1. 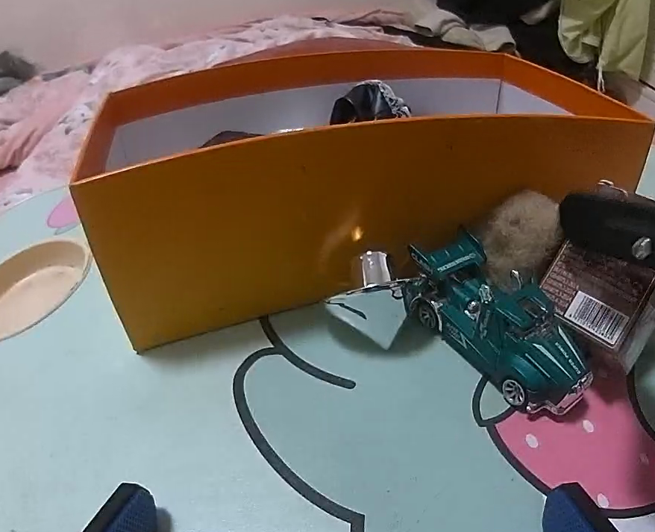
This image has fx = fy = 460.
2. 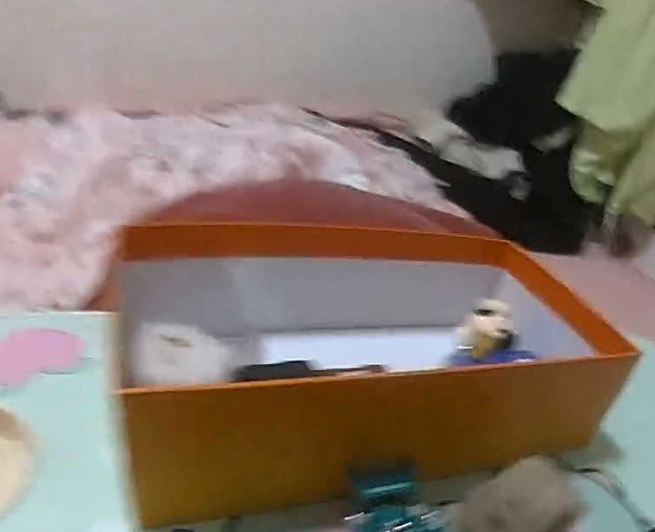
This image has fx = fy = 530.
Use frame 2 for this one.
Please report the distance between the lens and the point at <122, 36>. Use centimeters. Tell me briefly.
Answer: 127.7 centimeters.
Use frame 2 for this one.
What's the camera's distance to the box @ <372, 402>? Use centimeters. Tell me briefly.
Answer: About 18.4 centimeters from the camera.
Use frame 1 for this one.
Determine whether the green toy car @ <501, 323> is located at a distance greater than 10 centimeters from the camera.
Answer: Yes
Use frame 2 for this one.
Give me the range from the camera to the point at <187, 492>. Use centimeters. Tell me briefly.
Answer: I'd estimate 17.8 centimeters.
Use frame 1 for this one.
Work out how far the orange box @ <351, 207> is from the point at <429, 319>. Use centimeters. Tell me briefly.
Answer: approx 4.8 centimeters
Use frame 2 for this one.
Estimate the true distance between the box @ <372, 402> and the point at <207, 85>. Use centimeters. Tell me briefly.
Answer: Roughly 138.0 centimeters in a straight line.
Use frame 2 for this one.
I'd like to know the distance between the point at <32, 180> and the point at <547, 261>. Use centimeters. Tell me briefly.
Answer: About 96.3 centimeters.
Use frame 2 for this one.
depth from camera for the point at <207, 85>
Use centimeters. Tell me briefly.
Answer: 139.6 centimeters.
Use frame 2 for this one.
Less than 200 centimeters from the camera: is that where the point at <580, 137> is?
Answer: Yes
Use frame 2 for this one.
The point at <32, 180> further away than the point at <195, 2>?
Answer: No
